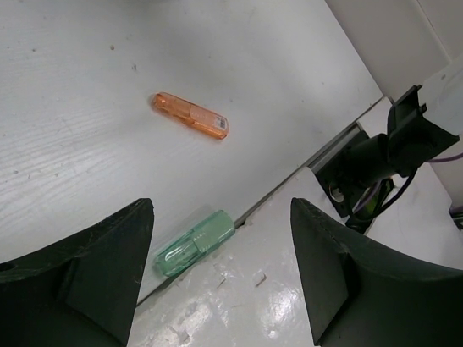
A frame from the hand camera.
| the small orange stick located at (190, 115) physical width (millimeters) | 24 |
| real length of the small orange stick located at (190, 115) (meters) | 0.09 |
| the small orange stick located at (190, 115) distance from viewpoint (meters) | 0.33 |
